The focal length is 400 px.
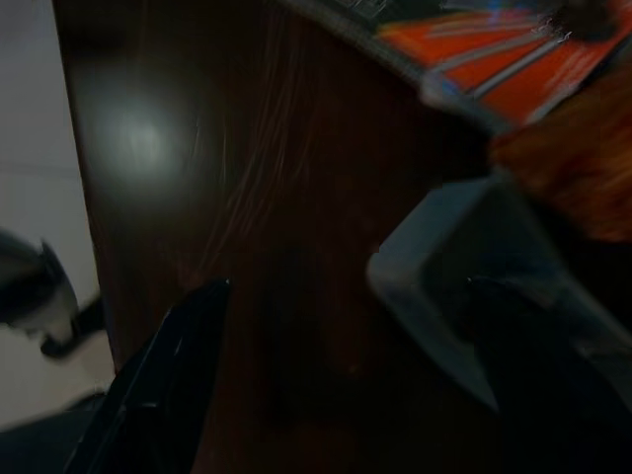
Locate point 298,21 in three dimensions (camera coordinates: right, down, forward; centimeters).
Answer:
(-0.7, -9.0, 17.2)

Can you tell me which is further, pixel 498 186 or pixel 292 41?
pixel 292 41

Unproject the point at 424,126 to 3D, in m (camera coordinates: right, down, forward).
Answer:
(0.042, -0.040, 0.156)

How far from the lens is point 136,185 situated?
141 millimetres

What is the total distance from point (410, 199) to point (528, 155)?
0.133 feet

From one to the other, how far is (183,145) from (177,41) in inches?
2.02

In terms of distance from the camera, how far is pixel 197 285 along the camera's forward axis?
0.128 meters

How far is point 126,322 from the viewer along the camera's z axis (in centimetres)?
12.4

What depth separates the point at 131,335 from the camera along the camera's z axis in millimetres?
122

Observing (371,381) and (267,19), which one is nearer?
(371,381)

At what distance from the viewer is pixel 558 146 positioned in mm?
116

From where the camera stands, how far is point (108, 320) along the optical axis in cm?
12.6

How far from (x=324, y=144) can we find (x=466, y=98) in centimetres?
5.5

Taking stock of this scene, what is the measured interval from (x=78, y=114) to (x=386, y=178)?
4.67 inches

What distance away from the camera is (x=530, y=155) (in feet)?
0.389

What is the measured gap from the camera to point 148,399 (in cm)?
6.3

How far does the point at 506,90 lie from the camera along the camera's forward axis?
0.144 m

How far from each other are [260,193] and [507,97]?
0.095 metres

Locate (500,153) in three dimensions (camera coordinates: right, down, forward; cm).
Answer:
(5.7, -2.3, 12.3)

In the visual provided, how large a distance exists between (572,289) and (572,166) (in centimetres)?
3.6
